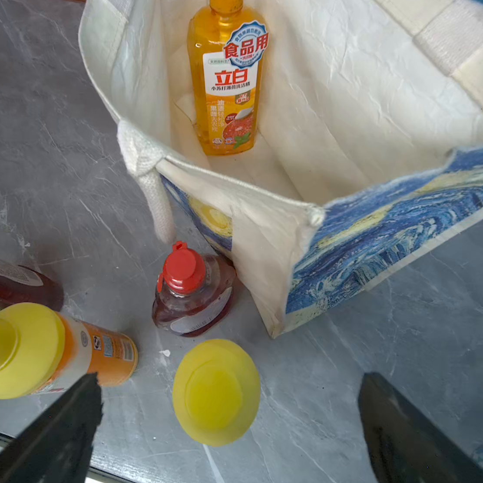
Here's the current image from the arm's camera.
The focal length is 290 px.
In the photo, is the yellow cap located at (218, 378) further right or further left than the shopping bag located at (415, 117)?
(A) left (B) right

A

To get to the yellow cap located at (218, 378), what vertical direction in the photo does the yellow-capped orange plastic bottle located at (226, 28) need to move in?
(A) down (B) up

A

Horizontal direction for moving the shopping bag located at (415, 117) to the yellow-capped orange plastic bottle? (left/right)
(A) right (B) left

B

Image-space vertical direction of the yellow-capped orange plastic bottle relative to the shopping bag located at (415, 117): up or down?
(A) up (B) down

A

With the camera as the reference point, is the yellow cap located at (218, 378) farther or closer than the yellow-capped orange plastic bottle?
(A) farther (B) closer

B

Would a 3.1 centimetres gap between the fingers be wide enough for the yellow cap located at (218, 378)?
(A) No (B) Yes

A

